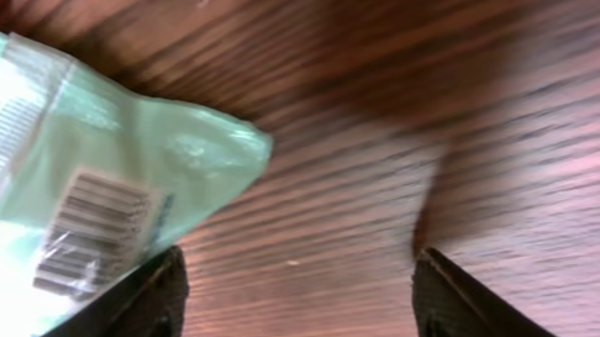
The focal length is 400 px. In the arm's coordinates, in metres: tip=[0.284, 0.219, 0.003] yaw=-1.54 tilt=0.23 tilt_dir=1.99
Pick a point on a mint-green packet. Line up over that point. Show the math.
Mint-green packet: at (69, 170)
Where the gripper would land: (307, 228)
Offset right in the picture: about -0.047 m
Offset up in the picture: about 0.026 m
Picture right, in the arm's axes = (cos(yaw), sin(yaw)) = (cos(-1.54), sin(-1.54)) = (0.031, -1.000)
Picture up, in the arm's axes = (-sin(yaw), cos(yaw)) = (1.000, 0.031)
Move = offset right * picture right + offset up * picture up = -0.047 * (0.031, -1.000) + 0.026 * (1.000, 0.031) = (0.025, 0.048) m
Target = tip + move = (0.284, 0.219) + (0.025, 0.048) = (0.309, 0.267) m
Distance to move = sqrt(0.025^2 + 0.048^2) = 0.054 m
Already lined up (within 0.02 m)? 0.054 >= 0.02, so no
